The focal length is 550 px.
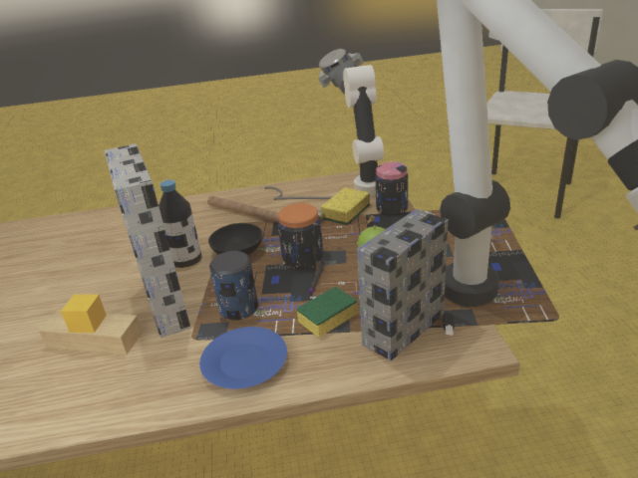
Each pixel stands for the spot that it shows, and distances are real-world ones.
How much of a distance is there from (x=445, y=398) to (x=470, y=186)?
1014 millimetres

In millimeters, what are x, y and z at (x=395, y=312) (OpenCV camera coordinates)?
(118, 113, 849)

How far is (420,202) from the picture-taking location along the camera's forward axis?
9.235 feet

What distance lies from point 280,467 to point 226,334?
763 mm

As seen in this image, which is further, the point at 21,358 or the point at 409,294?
the point at 21,358

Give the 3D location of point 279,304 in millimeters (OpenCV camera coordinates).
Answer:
(-75, 124, 1044)

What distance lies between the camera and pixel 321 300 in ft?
3.250

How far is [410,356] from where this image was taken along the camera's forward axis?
0.899 metres

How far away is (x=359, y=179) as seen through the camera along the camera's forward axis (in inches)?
55.13

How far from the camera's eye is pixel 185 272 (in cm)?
116.5

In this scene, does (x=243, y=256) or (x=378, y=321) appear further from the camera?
(x=243, y=256)

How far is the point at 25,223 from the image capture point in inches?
55.98

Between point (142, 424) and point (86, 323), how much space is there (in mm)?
224

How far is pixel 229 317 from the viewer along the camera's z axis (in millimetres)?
1007

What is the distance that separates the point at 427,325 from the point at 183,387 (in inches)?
16.46

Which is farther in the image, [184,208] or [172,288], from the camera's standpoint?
[184,208]

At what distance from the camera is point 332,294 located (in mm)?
1003
